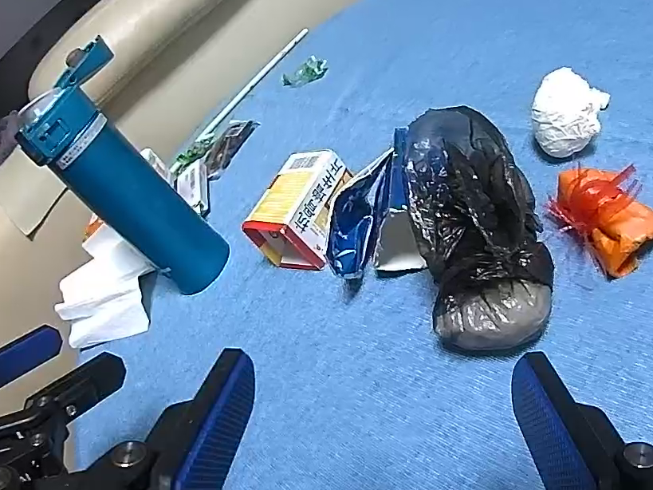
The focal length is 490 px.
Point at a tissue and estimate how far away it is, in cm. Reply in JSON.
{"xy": [566, 104], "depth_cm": 29.8}
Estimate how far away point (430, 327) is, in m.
0.285
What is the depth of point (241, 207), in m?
0.487
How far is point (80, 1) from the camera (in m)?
3.480
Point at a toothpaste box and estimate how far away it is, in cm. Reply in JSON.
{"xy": [287, 223], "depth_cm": 35.0}
